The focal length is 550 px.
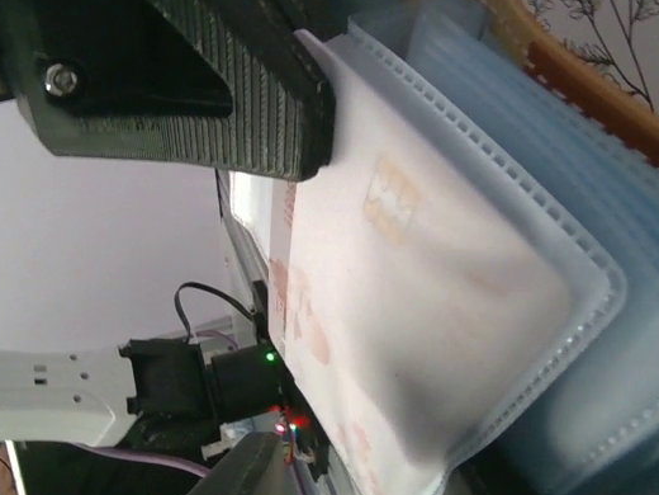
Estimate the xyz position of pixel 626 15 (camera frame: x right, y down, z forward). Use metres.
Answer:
(0.061, -0.047, 0.109)

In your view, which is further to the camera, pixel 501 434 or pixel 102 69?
pixel 102 69

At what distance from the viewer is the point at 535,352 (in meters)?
0.060

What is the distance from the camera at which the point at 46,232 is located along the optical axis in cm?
68.1

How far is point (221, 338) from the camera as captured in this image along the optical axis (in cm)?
88.4

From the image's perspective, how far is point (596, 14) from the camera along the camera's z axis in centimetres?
11.6

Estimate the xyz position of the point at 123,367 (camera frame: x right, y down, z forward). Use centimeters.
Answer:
(-15.9, 9.3, 42.6)

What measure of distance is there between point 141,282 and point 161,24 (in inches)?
27.80

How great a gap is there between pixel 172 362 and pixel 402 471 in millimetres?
392

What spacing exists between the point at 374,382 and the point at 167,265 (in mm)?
727

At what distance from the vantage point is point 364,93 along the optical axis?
0.071m

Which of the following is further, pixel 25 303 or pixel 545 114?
pixel 25 303

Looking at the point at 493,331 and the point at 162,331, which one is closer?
the point at 493,331

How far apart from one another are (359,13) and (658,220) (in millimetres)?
53

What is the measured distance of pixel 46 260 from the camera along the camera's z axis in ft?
2.303

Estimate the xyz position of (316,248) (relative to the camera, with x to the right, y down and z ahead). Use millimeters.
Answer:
(-2, 0, 94)

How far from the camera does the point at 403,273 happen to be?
75mm

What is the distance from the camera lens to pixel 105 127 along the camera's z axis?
0.108 m

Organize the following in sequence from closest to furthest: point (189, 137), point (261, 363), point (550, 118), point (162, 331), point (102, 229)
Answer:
point (550, 118), point (189, 137), point (261, 363), point (102, 229), point (162, 331)

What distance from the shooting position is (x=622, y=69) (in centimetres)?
11.2

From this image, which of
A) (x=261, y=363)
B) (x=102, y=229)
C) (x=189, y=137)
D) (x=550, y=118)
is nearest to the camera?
(x=550, y=118)

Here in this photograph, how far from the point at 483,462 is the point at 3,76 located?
131 millimetres
